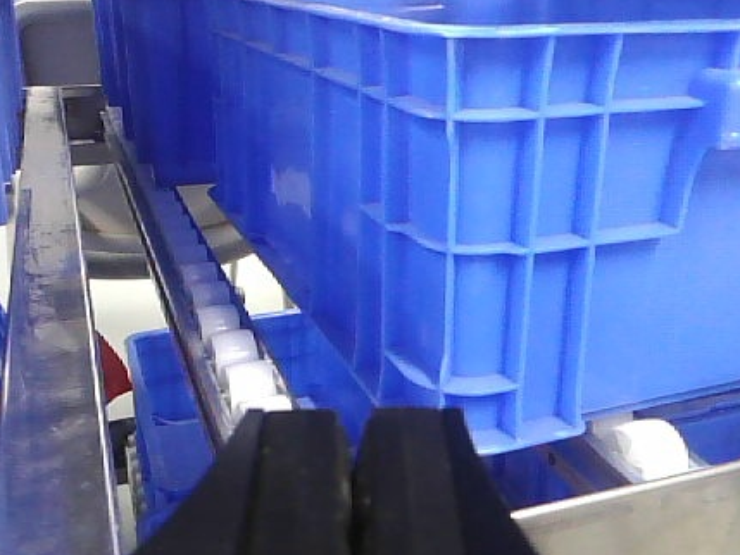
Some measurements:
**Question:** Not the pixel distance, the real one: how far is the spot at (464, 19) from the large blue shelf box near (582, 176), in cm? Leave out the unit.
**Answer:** 45.4

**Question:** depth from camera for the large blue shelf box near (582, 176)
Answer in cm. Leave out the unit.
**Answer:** 30.6

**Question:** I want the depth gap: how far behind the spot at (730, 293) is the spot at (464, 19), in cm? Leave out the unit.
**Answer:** 36.1

